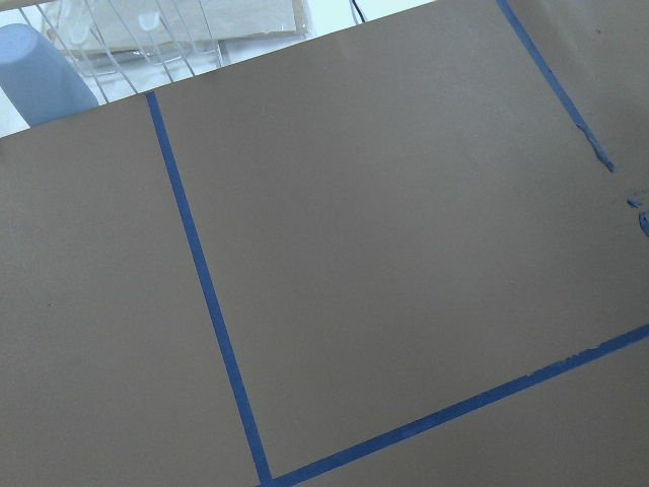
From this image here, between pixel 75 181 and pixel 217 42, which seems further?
pixel 217 42

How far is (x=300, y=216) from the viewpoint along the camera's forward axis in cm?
45.1

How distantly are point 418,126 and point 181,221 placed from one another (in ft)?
0.836

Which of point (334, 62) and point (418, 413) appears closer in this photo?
point (418, 413)

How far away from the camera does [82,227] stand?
0.450 metres

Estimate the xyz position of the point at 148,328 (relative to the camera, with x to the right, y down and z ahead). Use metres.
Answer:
(-0.156, 0.073, 0.418)

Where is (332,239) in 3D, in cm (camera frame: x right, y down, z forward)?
(0.7, -0.6, 44.3)

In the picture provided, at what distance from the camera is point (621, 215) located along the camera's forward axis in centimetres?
44.7

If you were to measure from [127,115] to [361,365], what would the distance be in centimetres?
34.7

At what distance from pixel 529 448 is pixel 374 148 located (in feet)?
0.988

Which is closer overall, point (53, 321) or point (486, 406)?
point (486, 406)

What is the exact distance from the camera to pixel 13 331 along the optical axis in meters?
0.418

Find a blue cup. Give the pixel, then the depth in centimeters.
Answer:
(42, 81), 46.5 centimeters

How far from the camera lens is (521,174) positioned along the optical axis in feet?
1.517

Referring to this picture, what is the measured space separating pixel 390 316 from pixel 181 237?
208 millimetres

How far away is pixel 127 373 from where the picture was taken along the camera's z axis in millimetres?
405

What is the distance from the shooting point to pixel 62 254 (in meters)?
0.442

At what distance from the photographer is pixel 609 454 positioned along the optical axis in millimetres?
379
